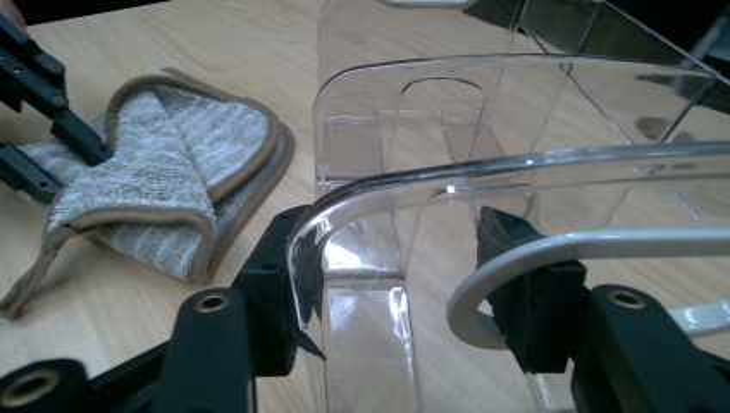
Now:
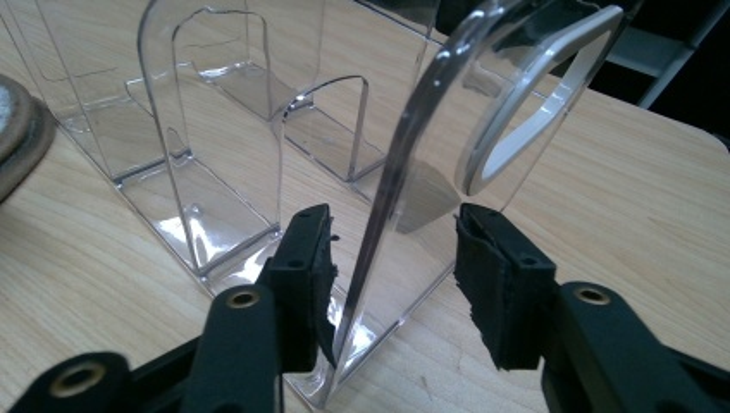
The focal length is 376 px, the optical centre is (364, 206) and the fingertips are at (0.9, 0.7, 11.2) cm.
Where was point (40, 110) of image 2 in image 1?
[286, 135]
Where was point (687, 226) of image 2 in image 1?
out of view
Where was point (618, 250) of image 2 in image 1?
out of view
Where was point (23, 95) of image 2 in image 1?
[275, 122]
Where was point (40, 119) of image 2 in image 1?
[286, 141]
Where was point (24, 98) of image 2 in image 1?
[275, 125]
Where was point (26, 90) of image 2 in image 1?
[278, 118]
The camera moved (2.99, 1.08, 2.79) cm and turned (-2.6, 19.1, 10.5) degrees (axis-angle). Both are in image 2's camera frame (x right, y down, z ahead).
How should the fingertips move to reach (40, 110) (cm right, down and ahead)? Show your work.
In image 1: (286, 135)
Lens distortion: small
Corrected for the turn = (286, 135) rotated by (2.6, -19.1, -10.5) degrees = (123, 136)
Disparity in x = 123 − 40 = 83 px
Pixels from centre = 123 − 364 = -241 px
Depth = (focal length × move right − pixels from centre × move ahead) ÷ disparity = (376 × 2.99 − (-241) × 2.79) ÷ 83 = (1124.24 − (-672.39)) ÷ 83 = 1796.63 ÷ 83 = 21.6 cm
Right of the camera ≈ -18.8 cm
Down from the camera ≈ -5.5 cm
From the fingertips = (right, down, depth) − fingertips = (-18.8, -5.5, 21.6) − (0.9, 0.7, 11.2) = (-19.7, -6.2, 10.4) cm
If I closed now, would that point be between the fingertips? no
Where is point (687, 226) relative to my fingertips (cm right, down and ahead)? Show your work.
In image 1: out of view, so can't triangulate
Estimated depth ≈ 26.3 cm
Right of the camera ≈ 22.9 cm
Down from the camera ≈ 1.4 cm
From the fingertips = (right, down, depth) − fingertips = (22.9, 1.4, 26.3) − (0.9, 0.7, 11.2) = (22.0, 0.7, 15.1) cm
If I closed now, would that point be between the fingertips? no
